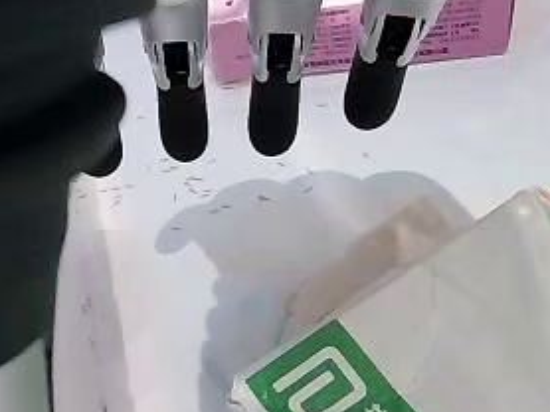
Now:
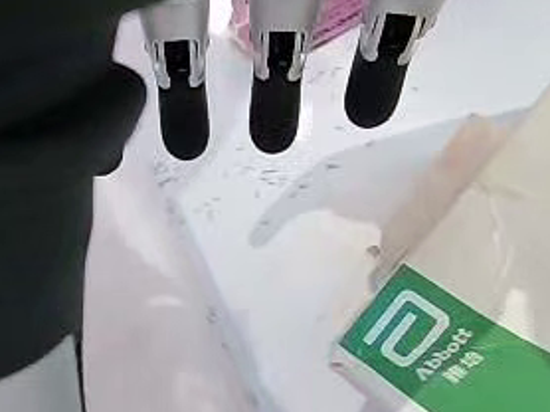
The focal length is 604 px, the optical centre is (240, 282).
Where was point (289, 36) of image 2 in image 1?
on the gripper
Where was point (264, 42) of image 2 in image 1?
on the gripper
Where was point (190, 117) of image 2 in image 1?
on the gripper
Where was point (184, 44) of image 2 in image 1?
on the gripper
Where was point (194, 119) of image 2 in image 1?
on the gripper
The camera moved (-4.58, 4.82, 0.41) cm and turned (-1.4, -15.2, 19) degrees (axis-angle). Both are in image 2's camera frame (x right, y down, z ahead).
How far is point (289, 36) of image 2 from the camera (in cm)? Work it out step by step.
Same point in image 1: it moves with the camera, so can't triangulate
Estimated depth ≈ 12.8 cm
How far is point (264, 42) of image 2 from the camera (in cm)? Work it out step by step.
Same point in image 1: it moves with the camera, so can't triangulate
Estimated depth ≈ 13.2 cm
